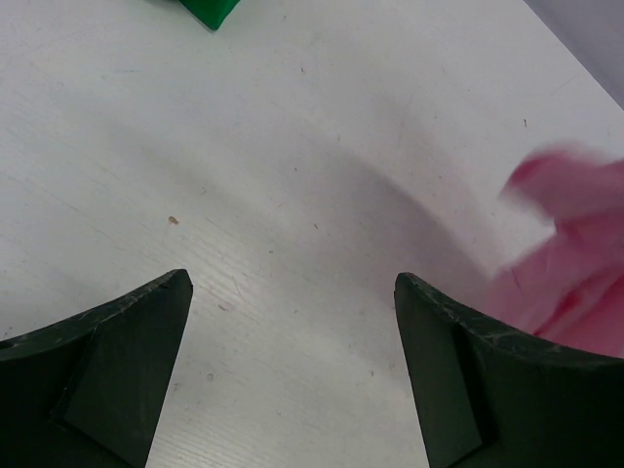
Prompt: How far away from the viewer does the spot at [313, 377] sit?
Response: 27.6 centimetres.

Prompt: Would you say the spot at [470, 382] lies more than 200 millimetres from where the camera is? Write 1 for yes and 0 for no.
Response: 0

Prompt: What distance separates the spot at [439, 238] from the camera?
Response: 35.1 centimetres.

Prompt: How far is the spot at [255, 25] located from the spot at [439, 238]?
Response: 24.2 centimetres.

